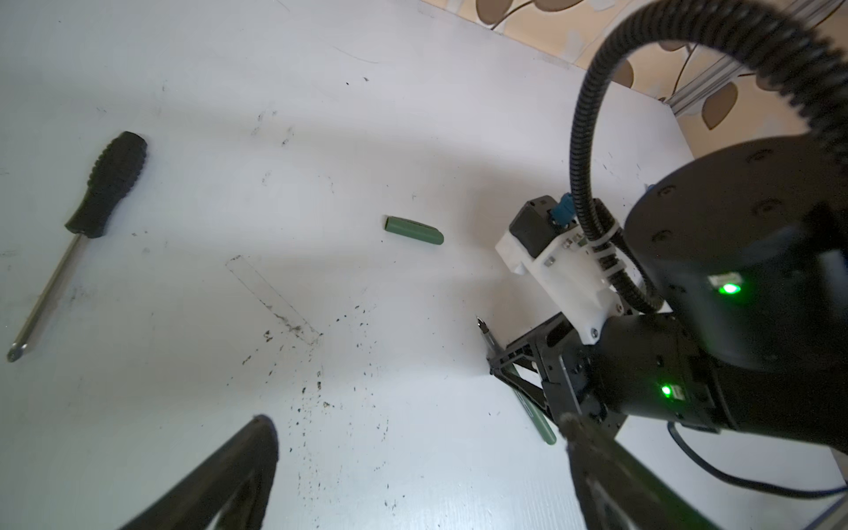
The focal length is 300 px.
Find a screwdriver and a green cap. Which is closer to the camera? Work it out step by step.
Screwdriver: pixel (107, 183), depth ≈ 19.4 cm
Green cap: pixel (413, 231), depth ≈ 28.0 cm
Comparison: 19.4 < 28.0
Closer: screwdriver
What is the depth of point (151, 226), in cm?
20.7
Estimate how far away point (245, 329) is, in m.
0.209
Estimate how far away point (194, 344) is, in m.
0.195
